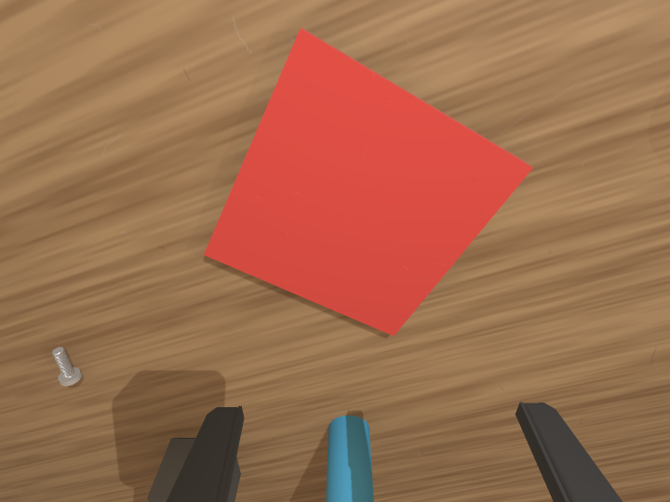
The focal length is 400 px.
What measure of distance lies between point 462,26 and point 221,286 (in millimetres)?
134

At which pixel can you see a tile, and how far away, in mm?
(358,190), 144 mm

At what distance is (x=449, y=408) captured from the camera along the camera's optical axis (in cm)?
21.4

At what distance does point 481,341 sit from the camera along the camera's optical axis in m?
0.189

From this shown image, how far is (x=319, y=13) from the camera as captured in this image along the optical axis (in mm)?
121

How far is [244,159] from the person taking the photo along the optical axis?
14.5cm

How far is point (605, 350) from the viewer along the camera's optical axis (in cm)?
19.0

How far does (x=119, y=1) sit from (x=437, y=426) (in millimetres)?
236

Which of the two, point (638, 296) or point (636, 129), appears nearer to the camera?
point (636, 129)

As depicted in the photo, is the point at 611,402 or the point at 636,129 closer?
the point at 636,129

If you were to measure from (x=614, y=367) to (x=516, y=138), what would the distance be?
135 mm

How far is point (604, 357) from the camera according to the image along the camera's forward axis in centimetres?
19.3

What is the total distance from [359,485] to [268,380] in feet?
0.216

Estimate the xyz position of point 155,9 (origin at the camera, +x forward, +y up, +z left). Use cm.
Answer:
(12.1, 7.4, 5.5)

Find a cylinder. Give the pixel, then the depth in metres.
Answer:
(349, 461), 0.196 metres

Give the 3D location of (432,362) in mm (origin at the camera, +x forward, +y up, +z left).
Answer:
(197, -55, -48)

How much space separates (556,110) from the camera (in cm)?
13.4

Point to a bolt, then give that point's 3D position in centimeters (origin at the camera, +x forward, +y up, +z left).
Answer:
(66, 368), at (19.4, -5.8, 13.1)

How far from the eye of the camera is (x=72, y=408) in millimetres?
220

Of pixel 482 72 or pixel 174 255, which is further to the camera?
pixel 174 255
